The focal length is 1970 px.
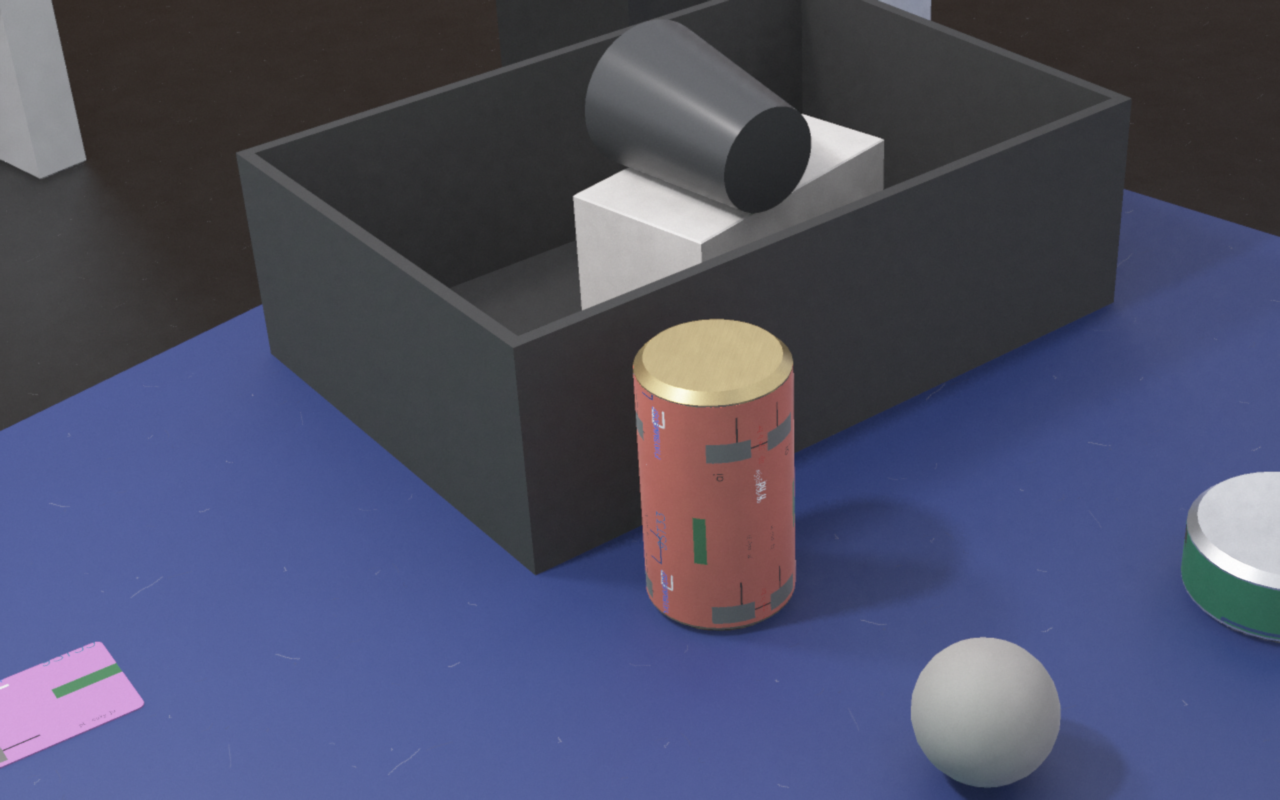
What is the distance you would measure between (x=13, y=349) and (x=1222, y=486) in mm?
1795

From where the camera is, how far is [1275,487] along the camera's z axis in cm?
86.2

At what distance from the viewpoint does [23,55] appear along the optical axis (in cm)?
266.4

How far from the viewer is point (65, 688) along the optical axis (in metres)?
0.841

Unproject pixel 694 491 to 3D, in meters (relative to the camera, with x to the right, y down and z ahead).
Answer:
(0.022, 0.038, 0.811)

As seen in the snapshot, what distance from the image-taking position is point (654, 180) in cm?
104.5

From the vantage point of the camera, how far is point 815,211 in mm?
1049

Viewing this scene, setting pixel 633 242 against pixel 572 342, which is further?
pixel 633 242

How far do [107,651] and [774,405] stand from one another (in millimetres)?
313

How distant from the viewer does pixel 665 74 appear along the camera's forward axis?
100.1 cm

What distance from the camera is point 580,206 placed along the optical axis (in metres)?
1.035

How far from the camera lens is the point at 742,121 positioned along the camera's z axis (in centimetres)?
96.7

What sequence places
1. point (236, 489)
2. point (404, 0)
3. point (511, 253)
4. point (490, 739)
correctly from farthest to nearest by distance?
point (404, 0)
point (511, 253)
point (236, 489)
point (490, 739)

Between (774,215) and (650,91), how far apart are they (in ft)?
0.299

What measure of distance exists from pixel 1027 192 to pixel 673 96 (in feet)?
0.606

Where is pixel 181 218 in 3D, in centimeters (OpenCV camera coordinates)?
(-61.1, -24.2, 262.8)

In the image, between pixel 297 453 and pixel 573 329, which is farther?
pixel 297 453

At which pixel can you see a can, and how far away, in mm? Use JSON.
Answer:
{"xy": [716, 472], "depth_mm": 804}
